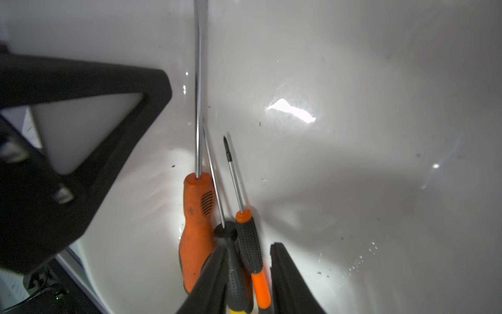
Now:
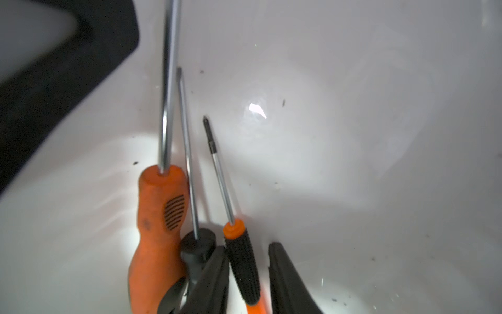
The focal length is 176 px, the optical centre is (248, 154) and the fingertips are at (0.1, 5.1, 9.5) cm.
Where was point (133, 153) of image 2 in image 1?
[171, 160]
